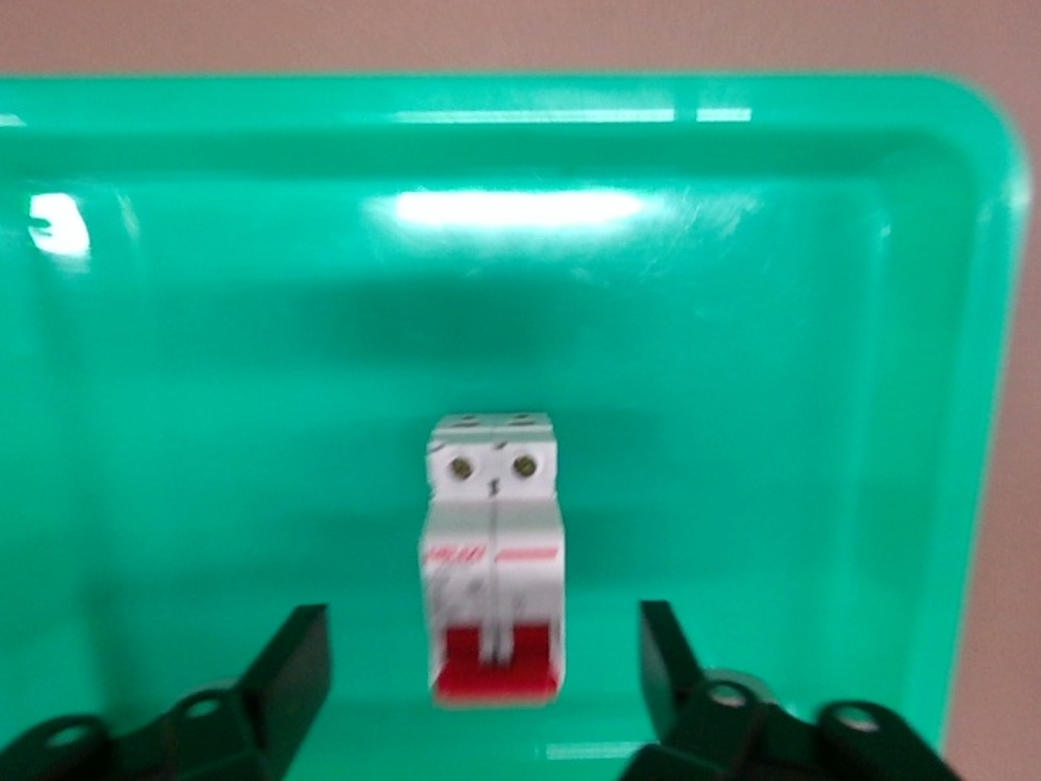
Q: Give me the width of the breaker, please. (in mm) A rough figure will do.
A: 37mm
